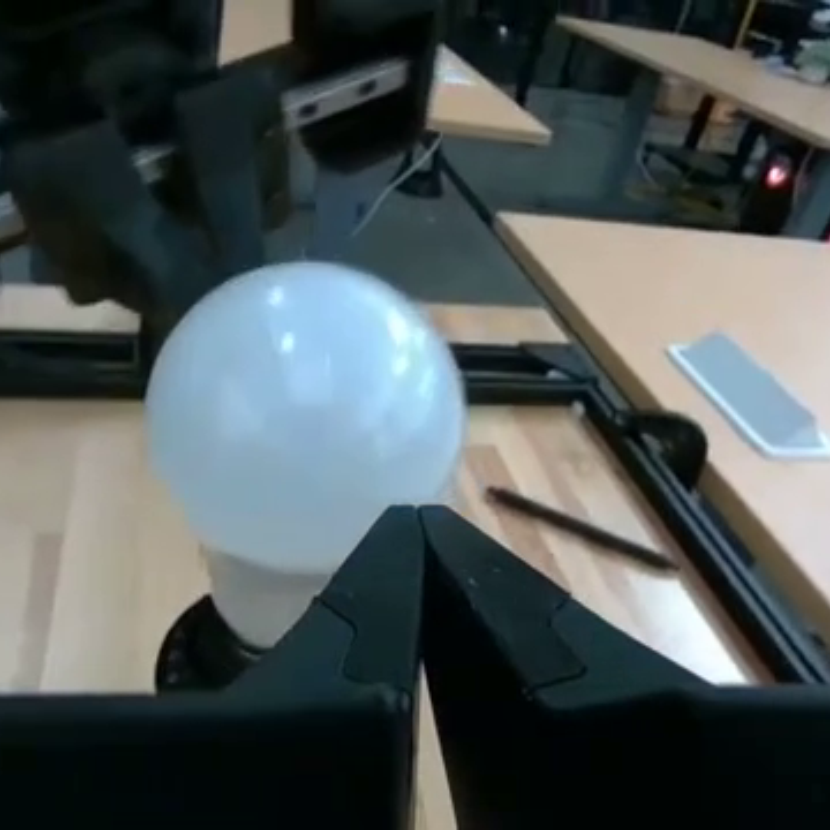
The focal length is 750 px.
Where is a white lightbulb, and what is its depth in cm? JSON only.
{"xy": [305, 402], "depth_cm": 12.3}
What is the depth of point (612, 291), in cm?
87.4
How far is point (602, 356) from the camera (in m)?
0.77
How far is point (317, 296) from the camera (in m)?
0.13
